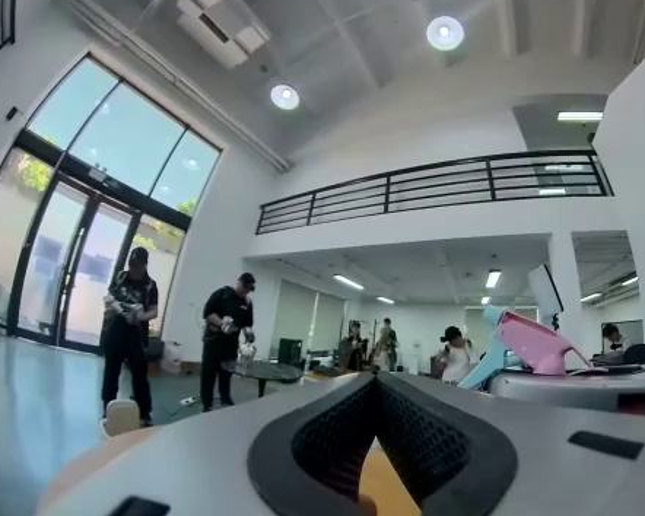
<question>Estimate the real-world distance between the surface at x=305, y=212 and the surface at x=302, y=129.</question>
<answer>1.85 meters</answer>
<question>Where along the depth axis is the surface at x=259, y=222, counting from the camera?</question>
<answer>3.88 meters</answer>
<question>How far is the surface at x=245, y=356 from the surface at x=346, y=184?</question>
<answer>2.32 meters</answer>
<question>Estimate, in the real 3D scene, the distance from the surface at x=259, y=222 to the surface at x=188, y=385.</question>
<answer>2.66 meters</answer>
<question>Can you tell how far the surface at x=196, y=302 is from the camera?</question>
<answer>3.05 meters</answer>
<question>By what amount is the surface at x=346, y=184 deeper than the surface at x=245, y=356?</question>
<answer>1.12 meters</answer>
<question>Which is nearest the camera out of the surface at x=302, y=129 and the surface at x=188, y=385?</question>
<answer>The surface at x=188, y=385</answer>
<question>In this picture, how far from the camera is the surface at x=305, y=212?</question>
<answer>3.30 meters</answer>
